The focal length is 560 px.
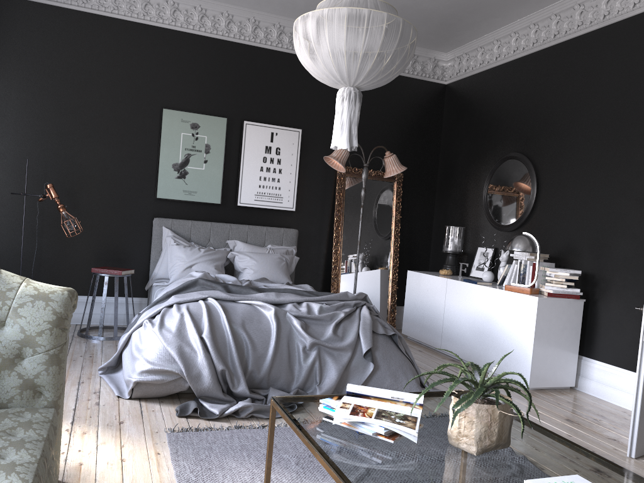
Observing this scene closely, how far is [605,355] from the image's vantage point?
5.15 meters

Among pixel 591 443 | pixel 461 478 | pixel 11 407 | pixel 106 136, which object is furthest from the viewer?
pixel 106 136

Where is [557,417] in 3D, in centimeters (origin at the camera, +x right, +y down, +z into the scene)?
(188, 132, 444)

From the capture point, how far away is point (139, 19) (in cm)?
641

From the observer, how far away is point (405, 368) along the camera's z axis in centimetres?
467

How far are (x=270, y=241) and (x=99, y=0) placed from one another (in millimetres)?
3341

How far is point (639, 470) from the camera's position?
351 centimetres

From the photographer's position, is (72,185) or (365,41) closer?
(365,41)

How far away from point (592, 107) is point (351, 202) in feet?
10.2

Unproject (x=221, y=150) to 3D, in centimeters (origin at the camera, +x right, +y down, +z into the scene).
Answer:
(-124, -125, 683)

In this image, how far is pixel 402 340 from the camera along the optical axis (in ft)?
16.3

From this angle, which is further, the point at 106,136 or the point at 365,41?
the point at 106,136

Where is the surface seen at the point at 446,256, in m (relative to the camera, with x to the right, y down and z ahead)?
(1.71, 0.05, 7.67)

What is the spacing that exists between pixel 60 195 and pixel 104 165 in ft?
1.93

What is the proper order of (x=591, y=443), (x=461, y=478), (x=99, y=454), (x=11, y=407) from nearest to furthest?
(x=461, y=478) → (x=11, y=407) → (x=99, y=454) → (x=591, y=443)

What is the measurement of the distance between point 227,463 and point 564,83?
5059mm

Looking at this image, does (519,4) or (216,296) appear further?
(519,4)

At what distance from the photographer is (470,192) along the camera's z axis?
7242 mm

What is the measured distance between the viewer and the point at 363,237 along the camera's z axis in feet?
24.7

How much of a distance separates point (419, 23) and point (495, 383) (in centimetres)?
571

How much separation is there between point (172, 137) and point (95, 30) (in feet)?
4.64

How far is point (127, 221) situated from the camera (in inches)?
258

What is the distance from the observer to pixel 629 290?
16.3 ft
